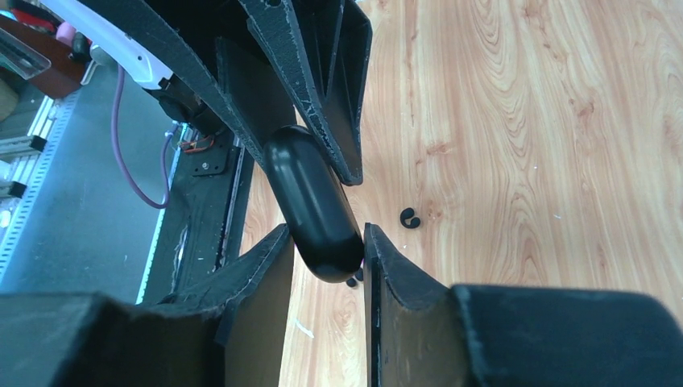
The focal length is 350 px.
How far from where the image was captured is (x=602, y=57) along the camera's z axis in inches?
17.43

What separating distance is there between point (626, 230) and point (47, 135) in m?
1.06

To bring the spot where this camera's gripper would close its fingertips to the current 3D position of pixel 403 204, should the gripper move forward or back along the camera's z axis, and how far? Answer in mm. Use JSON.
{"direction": "forward", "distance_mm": 302}

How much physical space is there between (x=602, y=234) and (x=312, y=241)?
14.92 inches

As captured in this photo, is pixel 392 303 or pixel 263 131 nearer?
pixel 392 303

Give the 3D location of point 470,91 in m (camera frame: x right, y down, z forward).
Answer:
(0.187, -0.140, 0.484)

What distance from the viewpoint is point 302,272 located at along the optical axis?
45.9 centimetres

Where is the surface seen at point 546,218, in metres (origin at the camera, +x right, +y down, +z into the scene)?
(0.238, 0.031, 0.391)

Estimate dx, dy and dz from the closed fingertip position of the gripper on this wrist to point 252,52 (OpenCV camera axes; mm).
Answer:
(-34, -83, 13)

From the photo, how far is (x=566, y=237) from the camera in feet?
1.24

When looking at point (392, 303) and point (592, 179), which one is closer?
point (392, 303)

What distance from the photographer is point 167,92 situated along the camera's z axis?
1.547 ft

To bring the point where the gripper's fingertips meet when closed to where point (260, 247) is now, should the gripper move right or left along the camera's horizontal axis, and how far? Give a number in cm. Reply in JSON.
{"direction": "left", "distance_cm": 1.9}

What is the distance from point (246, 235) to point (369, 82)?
301 millimetres

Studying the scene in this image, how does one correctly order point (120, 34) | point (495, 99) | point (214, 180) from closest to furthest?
point (120, 34)
point (495, 99)
point (214, 180)

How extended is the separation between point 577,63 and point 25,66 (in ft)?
3.45

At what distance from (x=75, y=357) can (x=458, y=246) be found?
0.42 m

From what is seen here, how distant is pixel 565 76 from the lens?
1.472ft

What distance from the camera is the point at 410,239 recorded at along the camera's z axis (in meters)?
0.43

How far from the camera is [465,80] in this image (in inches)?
19.45

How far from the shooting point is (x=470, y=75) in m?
0.49

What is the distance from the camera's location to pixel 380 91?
53.3 centimetres

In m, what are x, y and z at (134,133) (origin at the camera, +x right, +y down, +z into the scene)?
(-0.400, -0.114, 0.676)

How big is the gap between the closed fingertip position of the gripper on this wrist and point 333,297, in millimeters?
306

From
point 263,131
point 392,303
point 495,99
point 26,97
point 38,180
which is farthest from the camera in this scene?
point 26,97

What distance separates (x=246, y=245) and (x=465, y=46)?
0.44 meters
